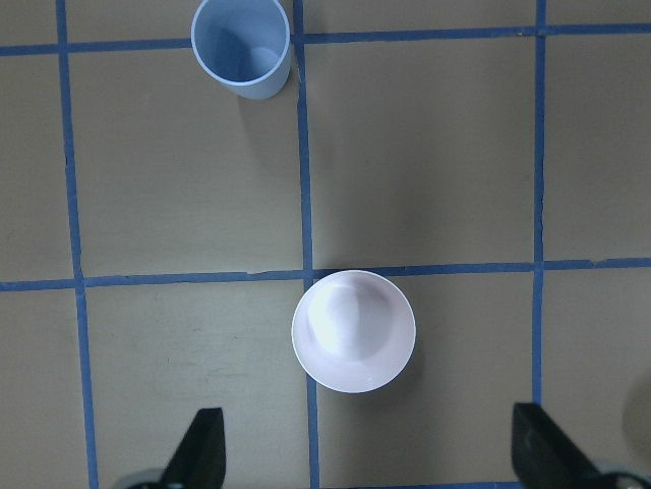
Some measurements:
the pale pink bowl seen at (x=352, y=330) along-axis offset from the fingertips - 13 inches.
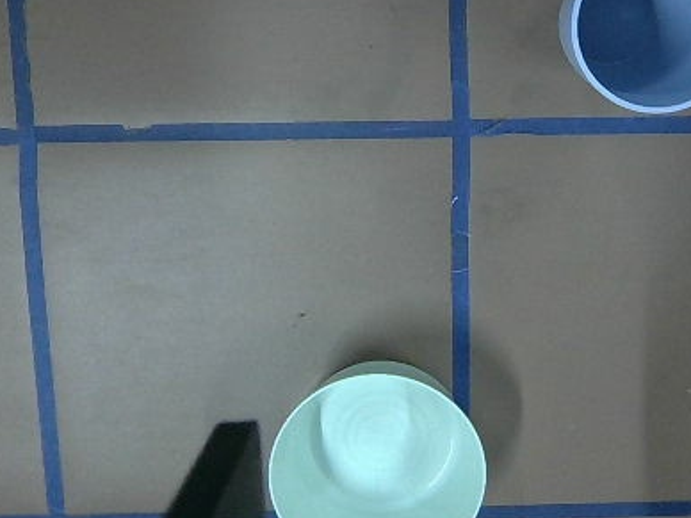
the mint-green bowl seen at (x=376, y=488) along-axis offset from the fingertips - 13 inches.
